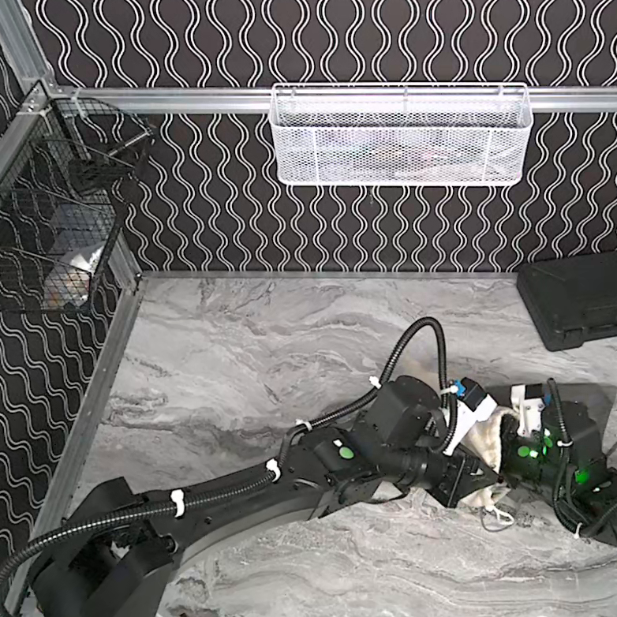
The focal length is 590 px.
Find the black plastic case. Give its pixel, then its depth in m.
(570, 301), 1.107 m
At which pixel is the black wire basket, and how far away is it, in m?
(68, 156), 0.979 m
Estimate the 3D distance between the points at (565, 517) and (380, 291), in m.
0.631
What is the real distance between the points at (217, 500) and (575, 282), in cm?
86.6
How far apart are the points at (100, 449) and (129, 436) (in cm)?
4.9
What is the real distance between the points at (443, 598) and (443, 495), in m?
0.235
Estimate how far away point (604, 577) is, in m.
0.854
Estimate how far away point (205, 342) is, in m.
1.126
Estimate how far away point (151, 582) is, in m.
0.424
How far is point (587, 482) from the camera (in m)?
0.715
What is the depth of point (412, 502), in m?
0.920
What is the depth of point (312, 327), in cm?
114.4
